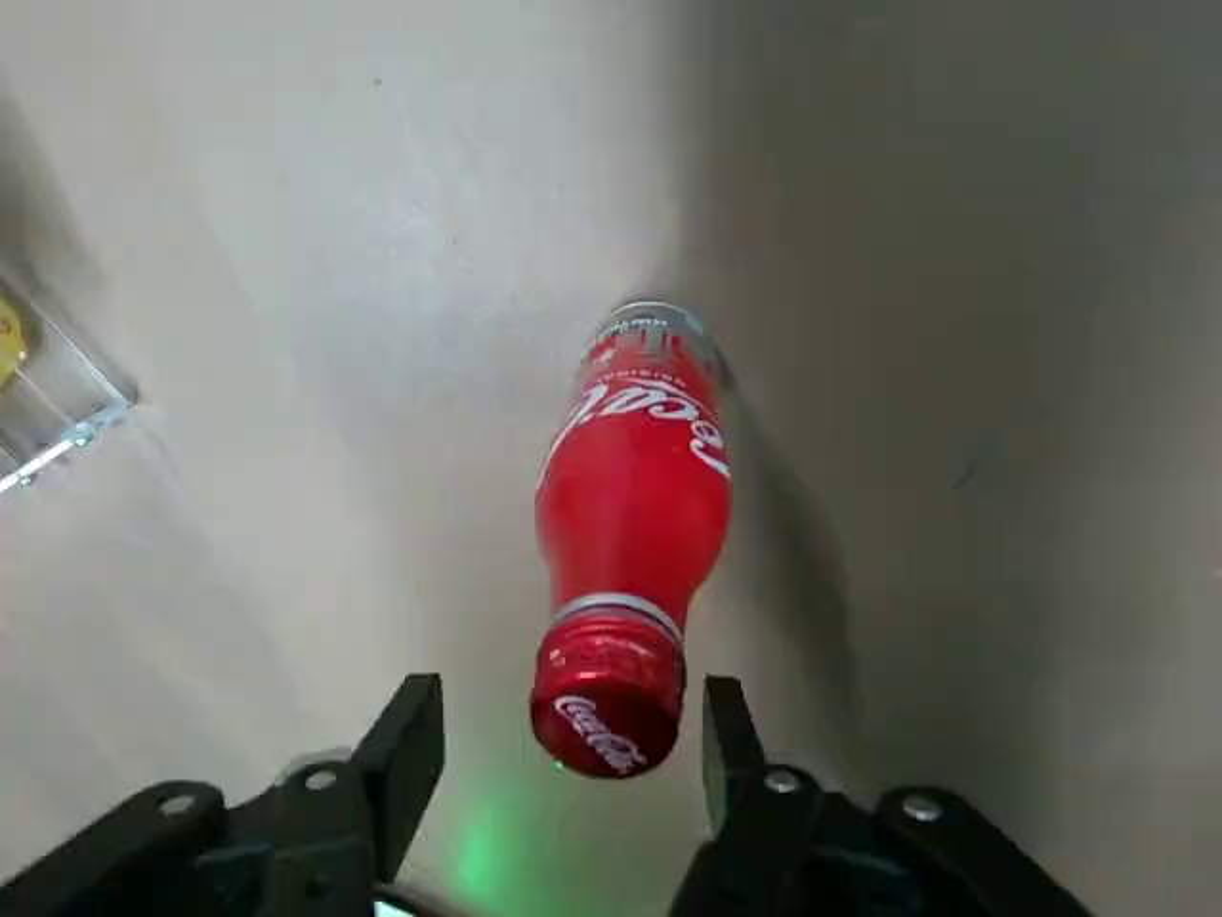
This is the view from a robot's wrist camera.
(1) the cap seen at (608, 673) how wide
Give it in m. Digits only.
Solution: 0.026
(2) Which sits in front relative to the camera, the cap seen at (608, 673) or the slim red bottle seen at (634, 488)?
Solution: cap
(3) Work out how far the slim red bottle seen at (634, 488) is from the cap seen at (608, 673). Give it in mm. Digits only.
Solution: 54
